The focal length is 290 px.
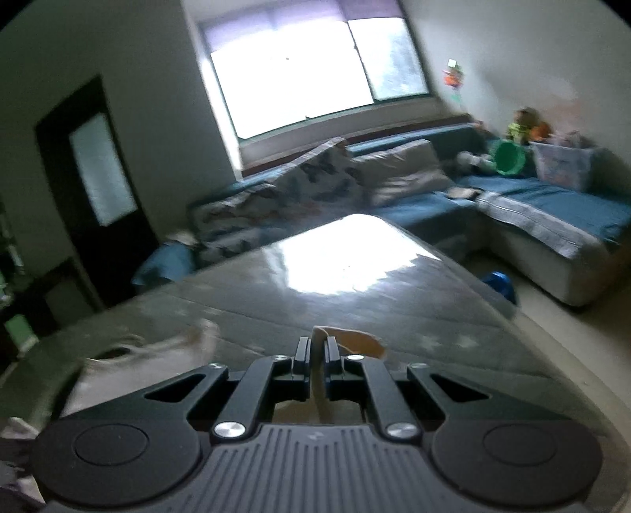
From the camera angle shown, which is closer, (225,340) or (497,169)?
(225,340)

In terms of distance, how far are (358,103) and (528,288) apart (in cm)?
227.8

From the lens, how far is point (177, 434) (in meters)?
0.049

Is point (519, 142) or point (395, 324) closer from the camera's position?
point (395, 324)

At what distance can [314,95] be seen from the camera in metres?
2.433

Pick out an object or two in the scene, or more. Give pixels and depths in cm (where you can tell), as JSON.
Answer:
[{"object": "cream cloth", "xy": [355, 340]}, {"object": "blue corner sofa", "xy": [551, 204], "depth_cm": 105.3}]

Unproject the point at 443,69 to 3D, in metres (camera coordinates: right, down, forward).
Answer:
(1.199, -1.930, 2.083)

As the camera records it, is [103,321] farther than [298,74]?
No

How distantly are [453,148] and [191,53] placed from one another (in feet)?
6.832

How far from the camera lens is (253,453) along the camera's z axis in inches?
1.85

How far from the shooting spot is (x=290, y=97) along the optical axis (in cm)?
242.0

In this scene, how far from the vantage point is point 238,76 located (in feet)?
7.396

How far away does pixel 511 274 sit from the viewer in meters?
1.303

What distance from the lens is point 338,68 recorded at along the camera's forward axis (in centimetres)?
233.6

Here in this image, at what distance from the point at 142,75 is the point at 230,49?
39.44 inches

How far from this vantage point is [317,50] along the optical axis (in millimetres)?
2229

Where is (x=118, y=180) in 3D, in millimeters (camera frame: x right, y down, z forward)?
(-1853, -868, 2194)

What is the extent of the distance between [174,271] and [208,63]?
6.128ft
